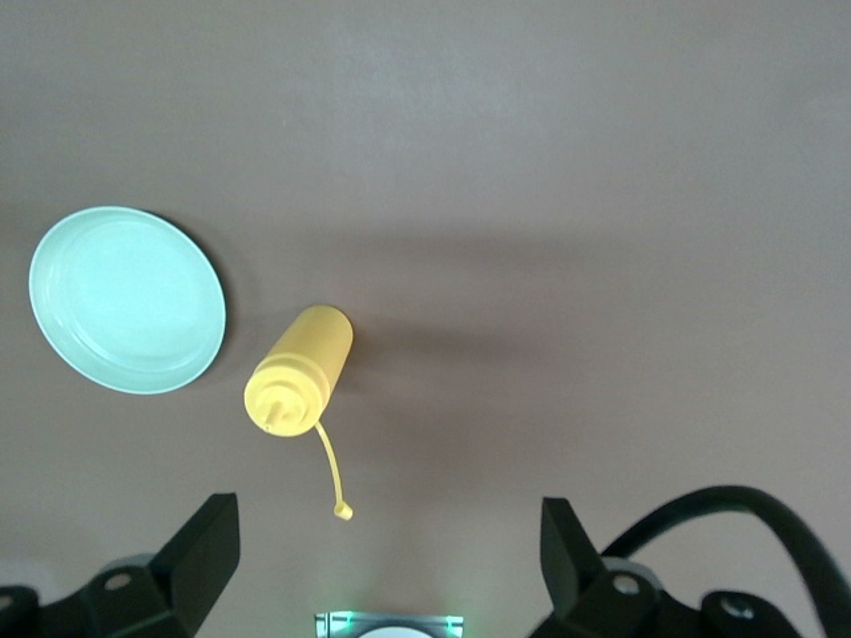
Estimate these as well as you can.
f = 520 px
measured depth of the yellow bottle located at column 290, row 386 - 38.9 cm.
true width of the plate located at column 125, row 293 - 20.0 cm.
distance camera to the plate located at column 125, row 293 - 53.9 cm.
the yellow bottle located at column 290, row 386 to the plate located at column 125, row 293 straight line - 27.4 cm.
